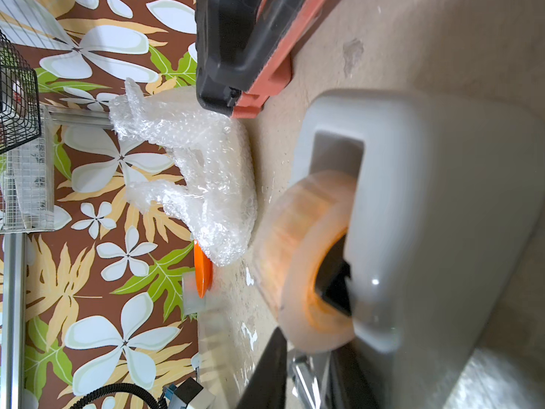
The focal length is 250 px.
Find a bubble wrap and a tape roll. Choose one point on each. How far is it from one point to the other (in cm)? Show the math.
Bubble wrap: pixel (201, 138), depth: about 25.0 cm
Tape roll: pixel (306, 222), depth: about 6.4 cm
Gap in the image plane: about 12.0 cm
Depth gap = 25.0 - 6.4 = 18.6 cm
Distance = sqrt(gap in the image plane^2 + depth gap^2) = sqrt(12.0^2 + 18.6^2) = 22.1 cm
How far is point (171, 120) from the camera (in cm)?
23.8
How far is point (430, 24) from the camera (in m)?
0.095
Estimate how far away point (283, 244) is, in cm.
6.6
